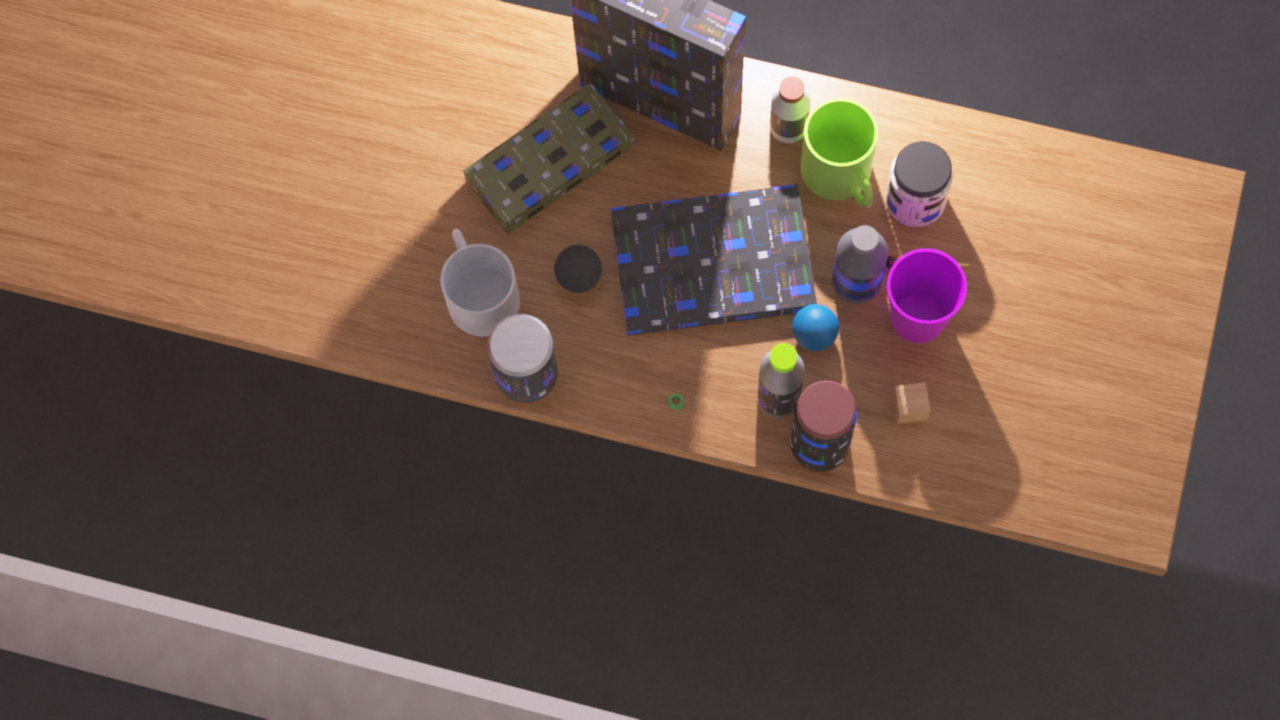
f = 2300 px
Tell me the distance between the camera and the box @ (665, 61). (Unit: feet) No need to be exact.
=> about 9 feet
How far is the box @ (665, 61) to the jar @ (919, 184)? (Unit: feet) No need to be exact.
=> about 1 foot
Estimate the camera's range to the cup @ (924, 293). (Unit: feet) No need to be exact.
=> about 9 feet
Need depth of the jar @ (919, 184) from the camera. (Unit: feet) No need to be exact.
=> about 9 feet
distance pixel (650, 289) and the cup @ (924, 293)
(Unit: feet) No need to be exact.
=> about 1 foot
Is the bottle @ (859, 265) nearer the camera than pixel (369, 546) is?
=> yep
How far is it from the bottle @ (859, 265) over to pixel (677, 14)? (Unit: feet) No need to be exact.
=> about 1 foot
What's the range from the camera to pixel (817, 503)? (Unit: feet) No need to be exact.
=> about 11 feet
